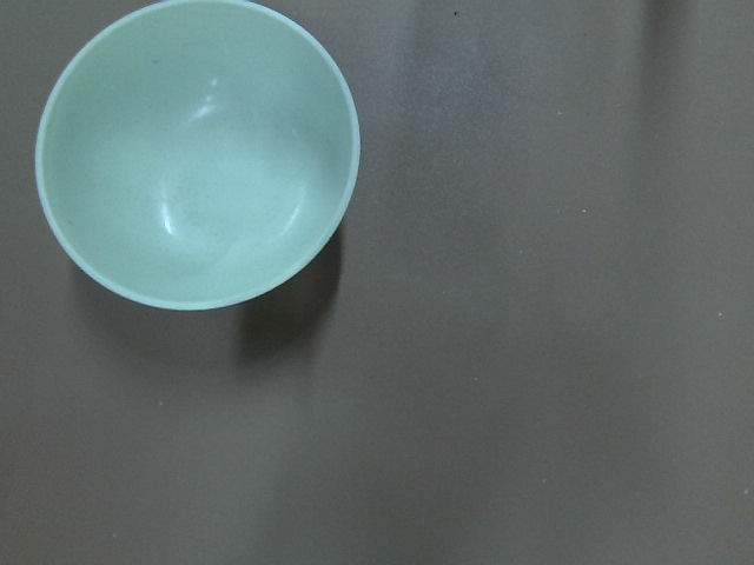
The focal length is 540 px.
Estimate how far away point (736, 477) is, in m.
0.257
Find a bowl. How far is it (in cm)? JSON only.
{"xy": [197, 140], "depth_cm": 27.8}
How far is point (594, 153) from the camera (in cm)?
27.9
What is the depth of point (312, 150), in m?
0.266
